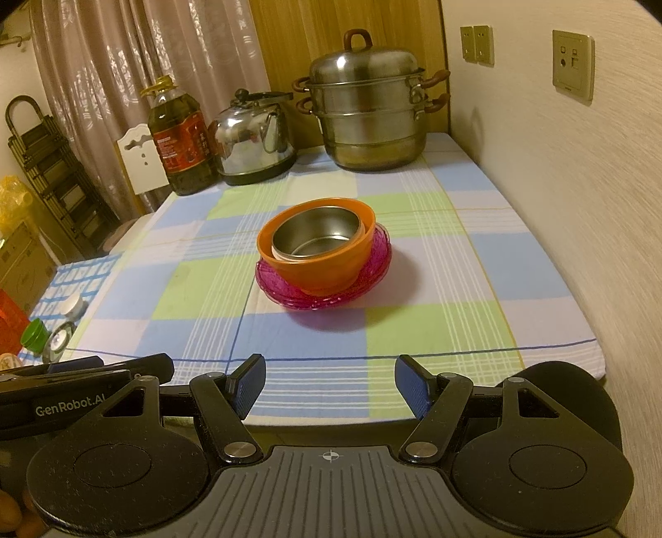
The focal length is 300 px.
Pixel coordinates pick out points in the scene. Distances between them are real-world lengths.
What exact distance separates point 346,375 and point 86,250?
2393 millimetres

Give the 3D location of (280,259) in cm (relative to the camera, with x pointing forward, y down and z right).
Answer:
(34.5, -3.0, -5.3)

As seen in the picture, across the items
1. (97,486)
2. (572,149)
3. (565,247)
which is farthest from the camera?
(565,247)

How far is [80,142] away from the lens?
1.58 meters

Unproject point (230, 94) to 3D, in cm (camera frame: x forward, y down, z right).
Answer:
(147.1, -109.7, -55.9)

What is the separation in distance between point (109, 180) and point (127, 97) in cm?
71.5

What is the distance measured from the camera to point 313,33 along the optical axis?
0.62m

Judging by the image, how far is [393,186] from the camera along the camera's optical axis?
606 mm

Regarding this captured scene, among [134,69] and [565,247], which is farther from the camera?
[134,69]

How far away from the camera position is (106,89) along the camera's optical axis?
51.85 inches

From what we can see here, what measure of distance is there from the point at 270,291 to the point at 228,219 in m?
0.34

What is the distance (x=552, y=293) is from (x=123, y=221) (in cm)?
268.2

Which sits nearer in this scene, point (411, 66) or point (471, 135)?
point (411, 66)

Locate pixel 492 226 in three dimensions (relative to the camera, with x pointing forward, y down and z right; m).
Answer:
(0.459, -0.098, 0.275)

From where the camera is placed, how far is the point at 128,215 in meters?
2.06

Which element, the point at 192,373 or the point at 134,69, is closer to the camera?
the point at 192,373

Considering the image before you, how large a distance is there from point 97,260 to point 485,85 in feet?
5.58

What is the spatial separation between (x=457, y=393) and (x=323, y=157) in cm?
80.0

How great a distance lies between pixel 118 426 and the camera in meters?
0.06

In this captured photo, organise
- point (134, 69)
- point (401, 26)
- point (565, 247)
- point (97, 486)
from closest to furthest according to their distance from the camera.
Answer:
point (97, 486)
point (565, 247)
point (401, 26)
point (134, 69)

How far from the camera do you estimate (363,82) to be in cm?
51.9

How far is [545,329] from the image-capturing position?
0.30 m

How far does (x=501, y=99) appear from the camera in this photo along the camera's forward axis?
44.3 centimetres
